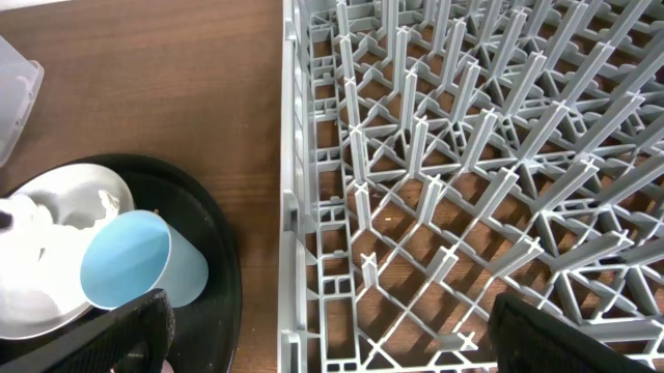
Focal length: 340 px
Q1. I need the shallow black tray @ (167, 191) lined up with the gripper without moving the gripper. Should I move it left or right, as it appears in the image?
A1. Right

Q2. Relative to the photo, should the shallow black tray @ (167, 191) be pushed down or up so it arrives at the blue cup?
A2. Down

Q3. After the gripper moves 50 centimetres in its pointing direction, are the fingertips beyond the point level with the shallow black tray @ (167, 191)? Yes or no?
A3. Yes

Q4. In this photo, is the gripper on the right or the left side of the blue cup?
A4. Right

